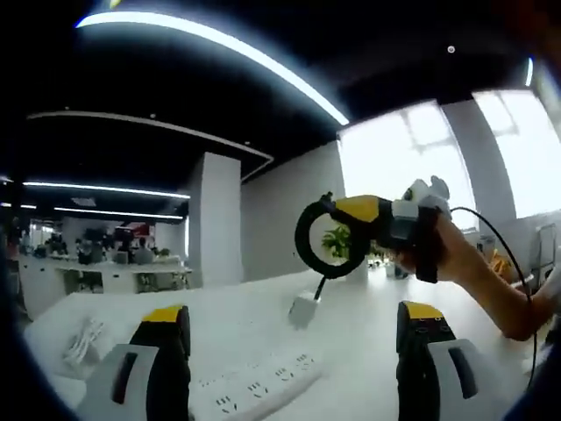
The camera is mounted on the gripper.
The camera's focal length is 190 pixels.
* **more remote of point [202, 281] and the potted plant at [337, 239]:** point [202, 281]
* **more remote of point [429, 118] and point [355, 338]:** point [429, 118]
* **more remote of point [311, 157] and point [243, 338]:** point [311, 157]
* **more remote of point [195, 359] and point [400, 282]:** point [400, 282]
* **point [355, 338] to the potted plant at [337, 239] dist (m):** 0.697
